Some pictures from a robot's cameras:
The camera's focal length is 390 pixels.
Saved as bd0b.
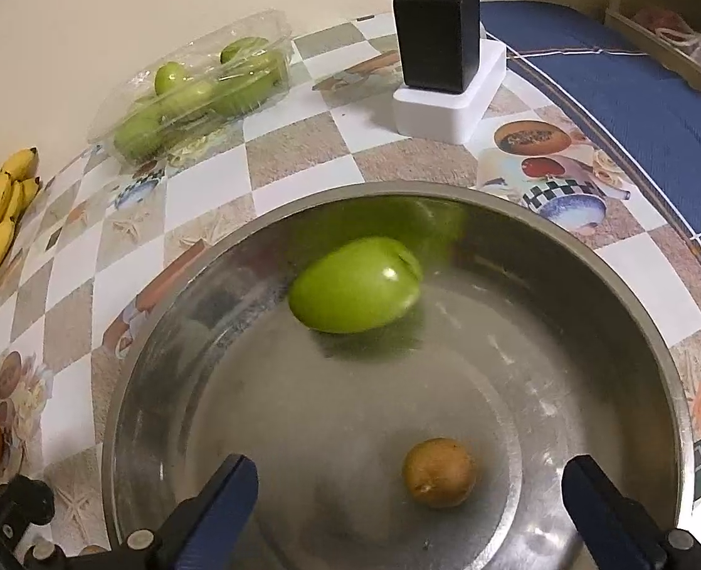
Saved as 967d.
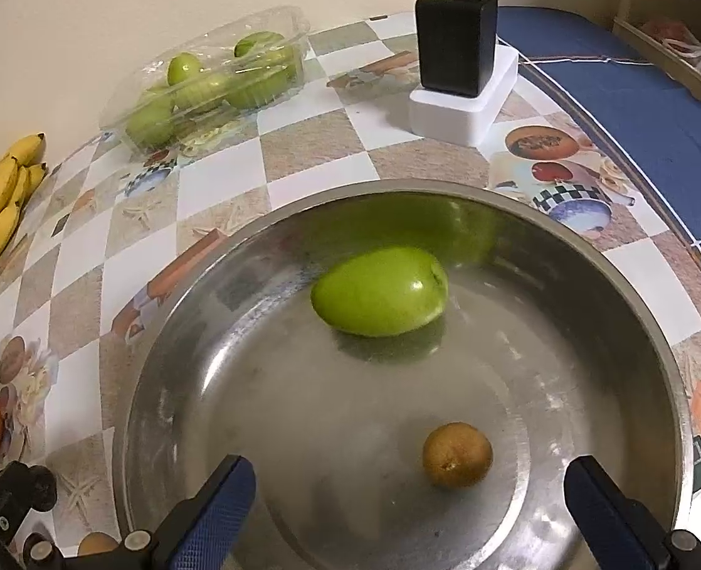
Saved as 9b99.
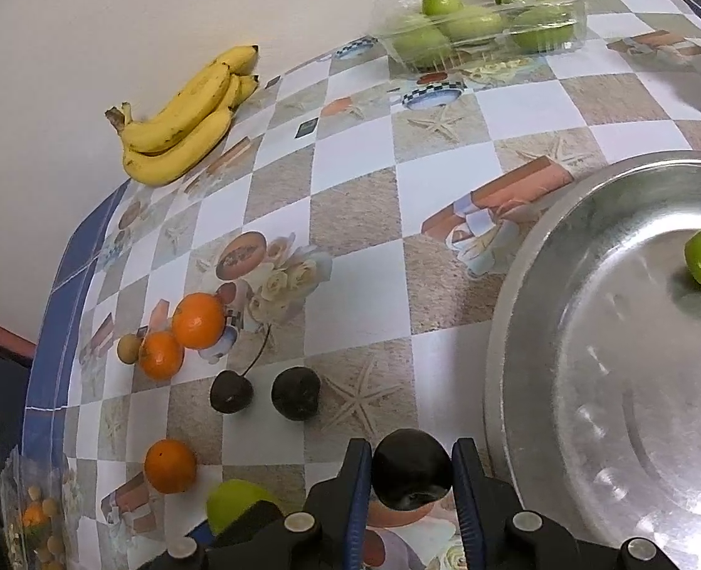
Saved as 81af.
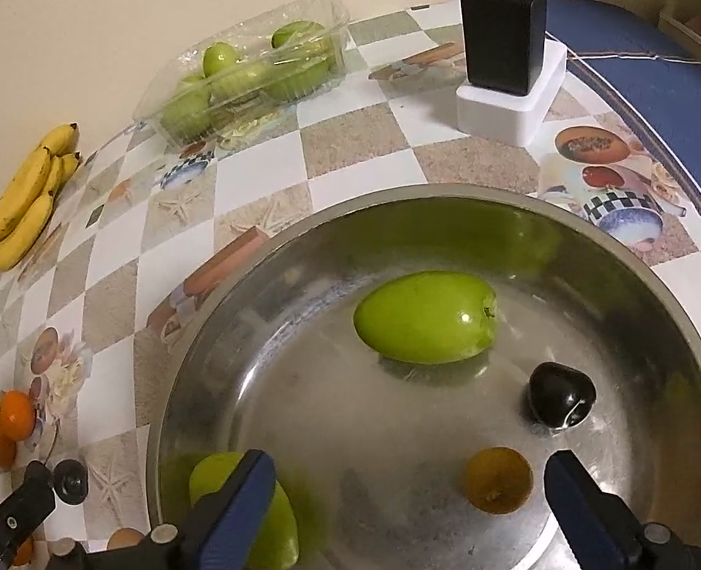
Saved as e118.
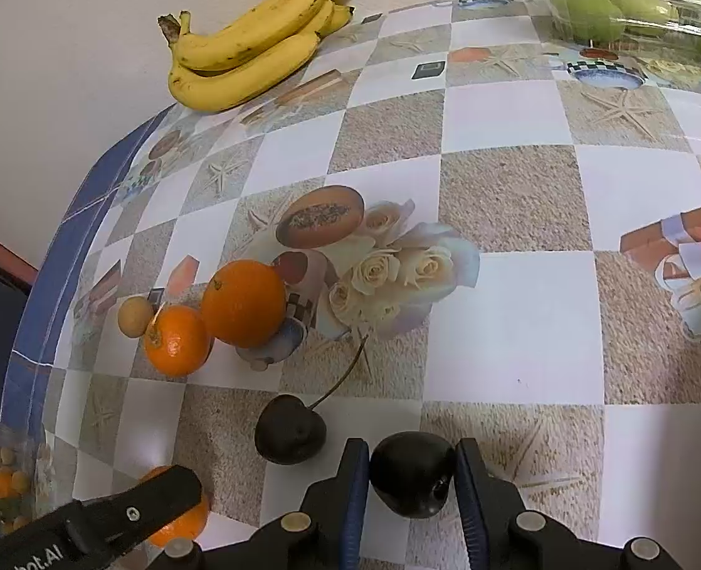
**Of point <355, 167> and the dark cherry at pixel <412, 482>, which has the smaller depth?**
the dark cherry at pixel <412, 482>

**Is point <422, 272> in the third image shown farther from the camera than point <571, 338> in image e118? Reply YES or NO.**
YES

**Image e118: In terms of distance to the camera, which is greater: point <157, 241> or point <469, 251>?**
point <157, 241>

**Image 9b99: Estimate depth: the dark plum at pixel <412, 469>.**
0.105 meters

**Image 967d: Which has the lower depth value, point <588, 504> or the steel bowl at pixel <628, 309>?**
point <588, 504>

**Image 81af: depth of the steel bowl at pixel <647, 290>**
0.117 meters

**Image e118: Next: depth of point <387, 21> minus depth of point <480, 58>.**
0.095 meters

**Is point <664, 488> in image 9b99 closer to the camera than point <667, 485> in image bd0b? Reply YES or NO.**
NO

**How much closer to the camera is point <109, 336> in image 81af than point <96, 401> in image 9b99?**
0.107 meters

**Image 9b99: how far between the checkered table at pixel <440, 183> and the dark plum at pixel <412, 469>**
0.176 meters

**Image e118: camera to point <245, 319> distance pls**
0.160 meters

